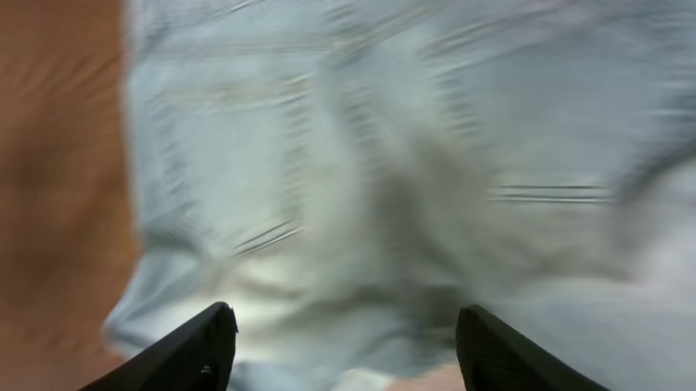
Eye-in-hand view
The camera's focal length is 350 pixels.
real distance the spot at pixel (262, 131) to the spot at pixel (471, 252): 0.178 m
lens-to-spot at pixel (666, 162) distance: 0.205 m
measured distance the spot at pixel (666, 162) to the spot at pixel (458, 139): 0.118 m
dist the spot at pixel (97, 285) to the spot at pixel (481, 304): 0.358 m
